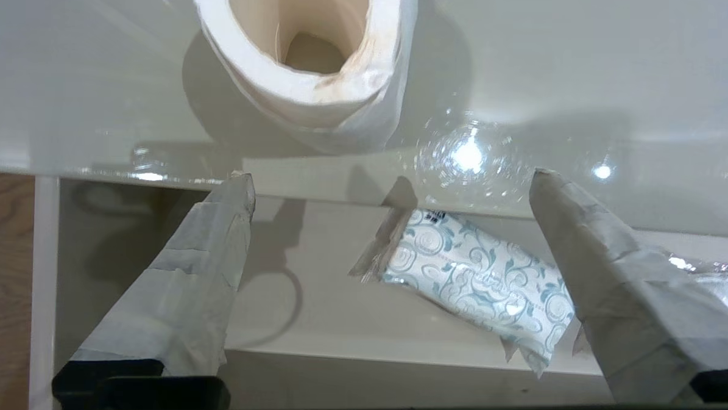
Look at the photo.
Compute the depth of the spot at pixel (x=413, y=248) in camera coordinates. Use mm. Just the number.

384

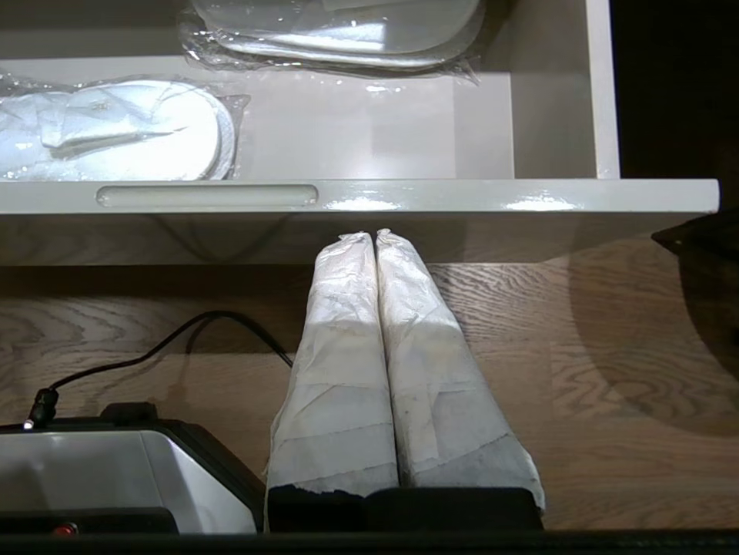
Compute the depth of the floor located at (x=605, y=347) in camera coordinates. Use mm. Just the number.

854

